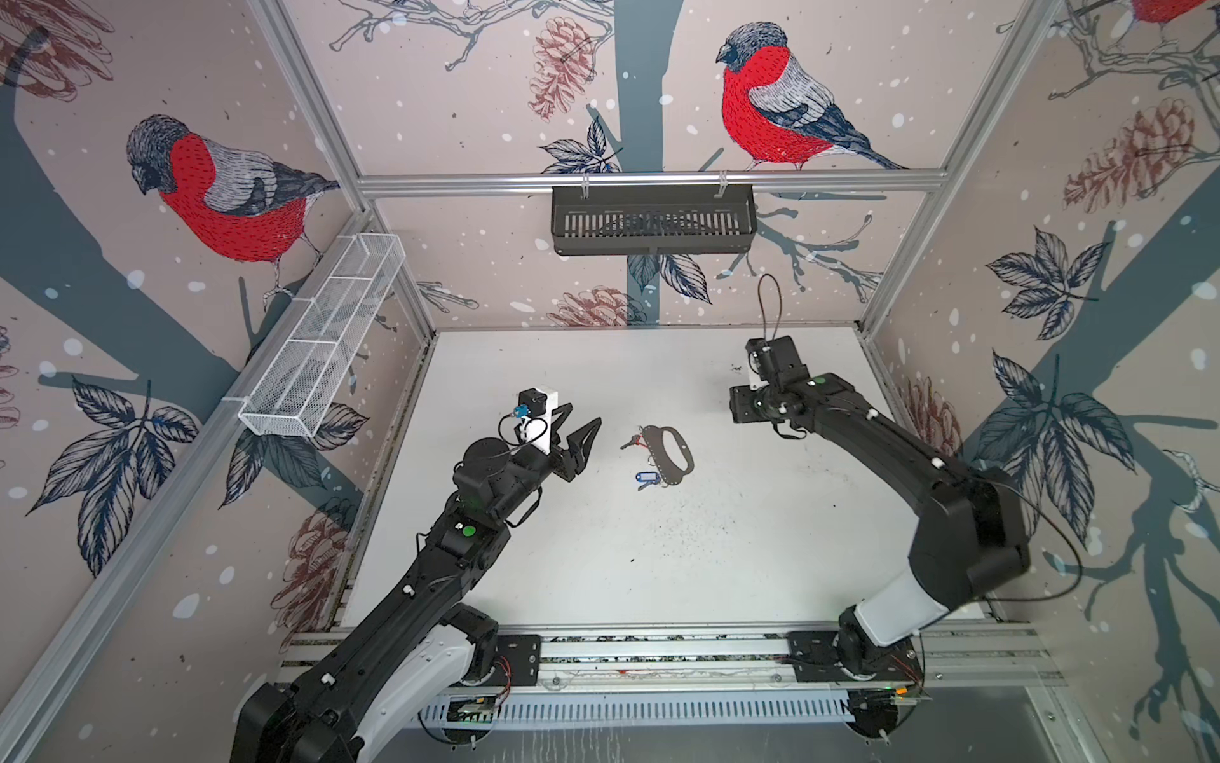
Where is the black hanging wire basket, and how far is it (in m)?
(621, 220), 1.107 m
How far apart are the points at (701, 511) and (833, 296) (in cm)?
69.4
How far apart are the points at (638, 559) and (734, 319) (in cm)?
69.6
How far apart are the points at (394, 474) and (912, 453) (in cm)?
94.7
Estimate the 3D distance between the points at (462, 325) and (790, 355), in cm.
92.6
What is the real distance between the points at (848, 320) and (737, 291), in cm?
33.8
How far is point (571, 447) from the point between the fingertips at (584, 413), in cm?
8.4
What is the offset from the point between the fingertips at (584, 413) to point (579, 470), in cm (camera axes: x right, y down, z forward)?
-0.4, 7.8, -5.5
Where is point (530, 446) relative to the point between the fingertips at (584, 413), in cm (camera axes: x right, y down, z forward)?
-7.2, 3.9, -7.4
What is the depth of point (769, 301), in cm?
123.9
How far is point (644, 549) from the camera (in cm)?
87.0
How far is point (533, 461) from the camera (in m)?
0.65
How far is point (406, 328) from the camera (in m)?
1.23
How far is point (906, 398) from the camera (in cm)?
111.4
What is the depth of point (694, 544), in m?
0.87
